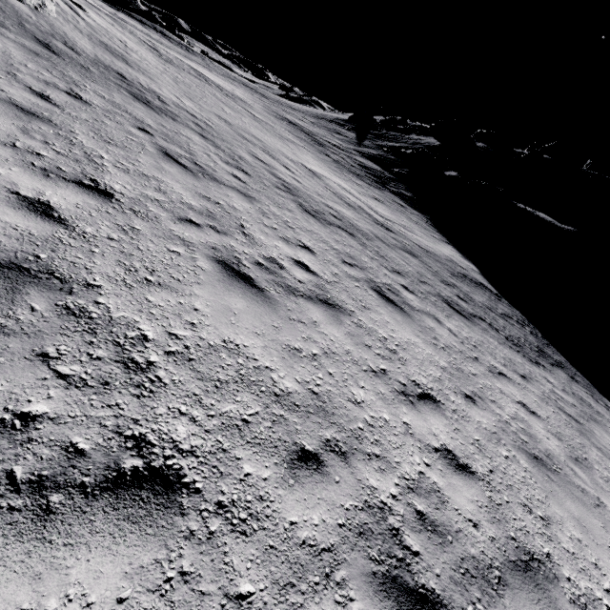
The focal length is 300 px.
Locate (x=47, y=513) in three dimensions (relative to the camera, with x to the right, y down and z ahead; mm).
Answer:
(-1437, 1161, 1700)

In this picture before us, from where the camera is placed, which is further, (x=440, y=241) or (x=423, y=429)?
(x=440, y=241)

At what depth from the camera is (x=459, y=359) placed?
22.7ft

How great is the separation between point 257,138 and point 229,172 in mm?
8159

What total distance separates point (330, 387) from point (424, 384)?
2211 millimetres

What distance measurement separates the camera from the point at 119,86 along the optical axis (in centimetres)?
917

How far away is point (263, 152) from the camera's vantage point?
1348 cm

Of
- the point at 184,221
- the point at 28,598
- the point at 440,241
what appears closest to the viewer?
the point at 28,598

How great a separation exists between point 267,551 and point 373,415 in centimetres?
207

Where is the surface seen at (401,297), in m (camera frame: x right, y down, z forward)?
(2.60, -0.19, 8.19)

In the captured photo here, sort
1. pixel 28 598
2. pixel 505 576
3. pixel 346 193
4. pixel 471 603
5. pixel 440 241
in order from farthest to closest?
pixel 440 241 → pixel 346 193 → pixel 505 576 → pixel 471 603 → pixel 28 598

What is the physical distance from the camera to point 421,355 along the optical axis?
19.7 ft

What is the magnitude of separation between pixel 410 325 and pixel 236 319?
4.51 metres

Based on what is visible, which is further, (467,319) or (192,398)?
(467,319)

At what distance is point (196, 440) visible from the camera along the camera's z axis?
2436 mm

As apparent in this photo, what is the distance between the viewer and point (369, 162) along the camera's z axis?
2961 centimetres

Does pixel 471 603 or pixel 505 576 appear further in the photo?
pixel 505 576

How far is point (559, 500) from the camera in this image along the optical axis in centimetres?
460

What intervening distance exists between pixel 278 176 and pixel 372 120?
48013 millimetres

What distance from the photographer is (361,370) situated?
4477 mm

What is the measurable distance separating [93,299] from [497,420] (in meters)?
6.49

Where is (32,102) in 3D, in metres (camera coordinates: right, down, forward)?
(-4.79, -3.56, 5.36)

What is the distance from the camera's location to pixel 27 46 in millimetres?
7328
